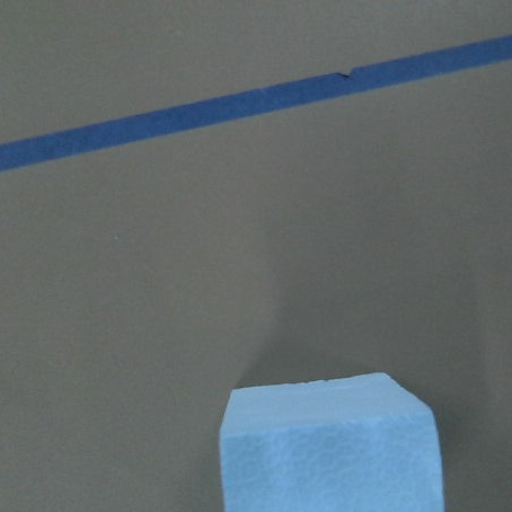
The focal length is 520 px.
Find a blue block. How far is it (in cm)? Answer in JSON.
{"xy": [330, 462], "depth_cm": 14.0}
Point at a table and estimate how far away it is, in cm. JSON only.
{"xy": [287, 226], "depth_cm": 20.5}
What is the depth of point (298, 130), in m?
0.206
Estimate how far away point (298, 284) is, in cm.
20.5
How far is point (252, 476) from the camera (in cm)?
13.8
